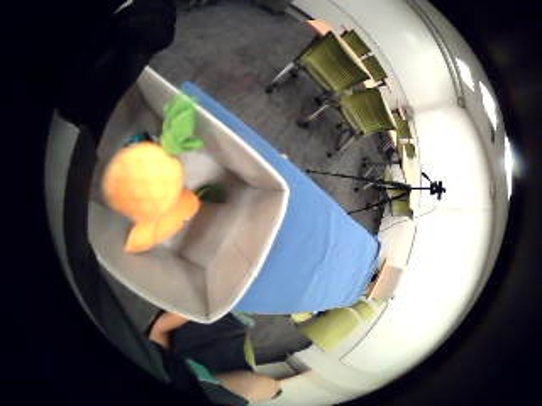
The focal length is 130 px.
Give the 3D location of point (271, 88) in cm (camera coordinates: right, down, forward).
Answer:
(-3.6, -113.7, 110.3)

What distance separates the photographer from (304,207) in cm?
39.0

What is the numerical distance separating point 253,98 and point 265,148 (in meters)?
1.101

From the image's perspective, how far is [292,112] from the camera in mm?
1291

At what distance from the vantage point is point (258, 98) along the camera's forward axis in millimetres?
1068

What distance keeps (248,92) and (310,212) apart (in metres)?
1.273

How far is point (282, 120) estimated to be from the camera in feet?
3.992

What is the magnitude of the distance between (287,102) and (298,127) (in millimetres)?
341

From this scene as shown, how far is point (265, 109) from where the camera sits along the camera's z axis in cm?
111.0

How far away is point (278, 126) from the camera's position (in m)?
1.195

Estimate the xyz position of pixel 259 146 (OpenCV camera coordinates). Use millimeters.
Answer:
(-39, -126, 315)

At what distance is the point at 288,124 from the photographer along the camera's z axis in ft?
4.149

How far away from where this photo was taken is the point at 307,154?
1.386 m

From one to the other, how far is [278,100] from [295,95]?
336 mm

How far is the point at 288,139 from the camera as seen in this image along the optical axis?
1262mm

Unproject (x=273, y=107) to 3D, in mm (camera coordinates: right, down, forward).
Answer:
(-18, -920, 1167)
